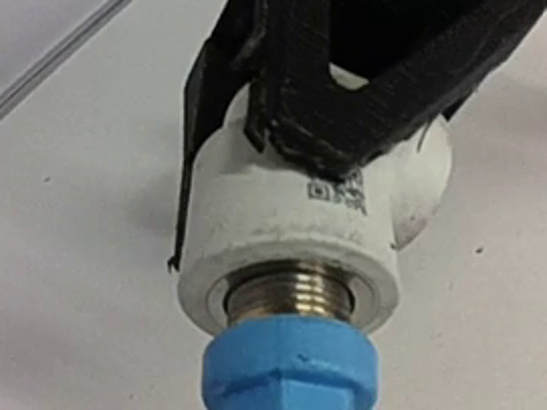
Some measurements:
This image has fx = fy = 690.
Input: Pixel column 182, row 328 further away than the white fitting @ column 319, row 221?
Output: yes
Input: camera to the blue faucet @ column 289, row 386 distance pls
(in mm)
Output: 95 millimetres
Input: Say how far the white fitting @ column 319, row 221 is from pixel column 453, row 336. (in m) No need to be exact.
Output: 0.39 metres
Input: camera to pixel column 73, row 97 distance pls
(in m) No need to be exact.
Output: 0.65 metres
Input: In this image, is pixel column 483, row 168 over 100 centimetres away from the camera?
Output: no
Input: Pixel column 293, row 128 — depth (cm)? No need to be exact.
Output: 10 centimetres
